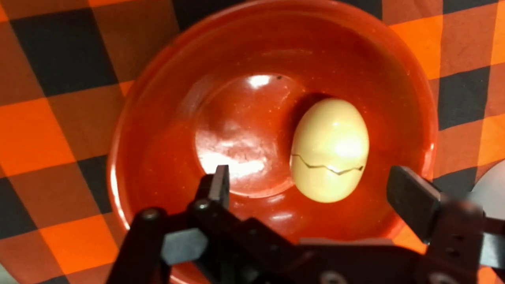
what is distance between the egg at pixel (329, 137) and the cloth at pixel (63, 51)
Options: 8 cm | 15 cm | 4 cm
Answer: 15 cm
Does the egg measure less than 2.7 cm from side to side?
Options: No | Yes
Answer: No
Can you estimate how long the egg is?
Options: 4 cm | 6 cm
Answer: 6 cm
